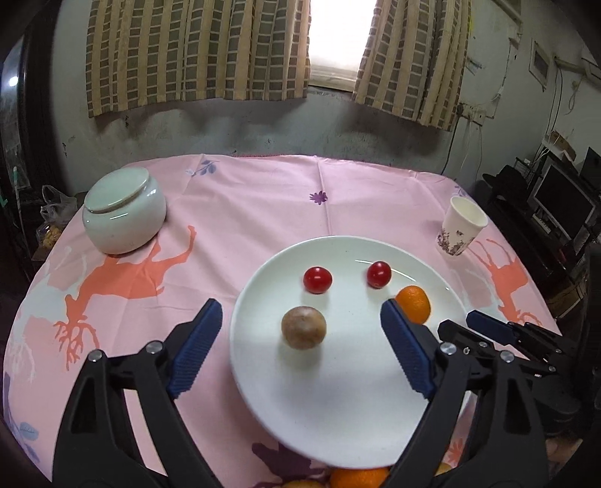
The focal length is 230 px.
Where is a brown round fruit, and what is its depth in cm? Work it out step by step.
Position in the image: (303, 324)
Edge pixels: (282, 331), (326, 324)
Span in the image = √((326 − 282)² + (331 − 324)²) = 45 px
Real span ≈ 4.0 cm
Distance = focal length × real span ÷ span in the image = 230 × 4.0 ÷ 45 = 20.4 cm
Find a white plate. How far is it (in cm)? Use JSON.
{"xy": [341, 402], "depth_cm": 16.5}
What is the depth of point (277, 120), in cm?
81.2
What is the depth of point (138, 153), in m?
0.787
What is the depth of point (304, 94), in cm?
73.3
